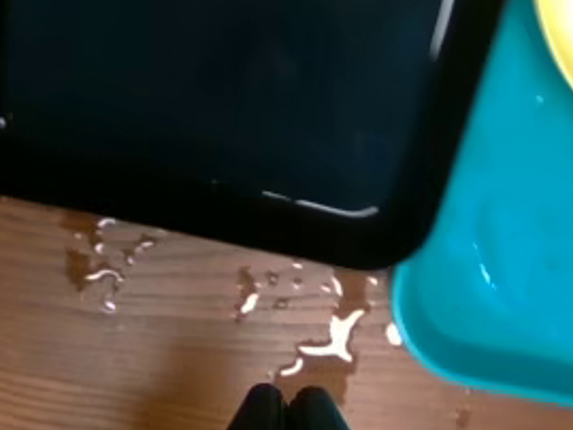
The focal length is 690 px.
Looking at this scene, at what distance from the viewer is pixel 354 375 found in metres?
0.337

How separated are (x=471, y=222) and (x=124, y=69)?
6.35 inches

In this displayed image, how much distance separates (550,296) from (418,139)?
0.102 meters

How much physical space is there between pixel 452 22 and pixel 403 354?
15.6cm

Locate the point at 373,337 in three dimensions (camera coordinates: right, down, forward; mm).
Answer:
(41, 57, 328)

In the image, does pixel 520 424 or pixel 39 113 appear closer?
pixel 39 113

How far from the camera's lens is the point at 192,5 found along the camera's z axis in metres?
0.265

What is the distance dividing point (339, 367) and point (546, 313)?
0.326 feet

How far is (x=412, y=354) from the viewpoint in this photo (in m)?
0.332

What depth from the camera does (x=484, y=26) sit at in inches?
9.69

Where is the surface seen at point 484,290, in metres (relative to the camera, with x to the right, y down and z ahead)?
(0.090, 0.034, 0.317)

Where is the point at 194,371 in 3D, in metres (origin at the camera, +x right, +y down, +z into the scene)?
(-0.043, 0.074, 0.335)

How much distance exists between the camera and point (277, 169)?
29.2 centimetres

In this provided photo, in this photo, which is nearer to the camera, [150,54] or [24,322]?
[150,54]

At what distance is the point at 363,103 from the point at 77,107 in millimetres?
116

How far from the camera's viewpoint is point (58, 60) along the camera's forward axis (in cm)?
27.3

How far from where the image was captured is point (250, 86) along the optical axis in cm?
27.8

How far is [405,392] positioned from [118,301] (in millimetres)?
144

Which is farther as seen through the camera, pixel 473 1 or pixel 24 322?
pixel 24 322

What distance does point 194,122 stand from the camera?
28.4cm

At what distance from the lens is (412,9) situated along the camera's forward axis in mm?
266
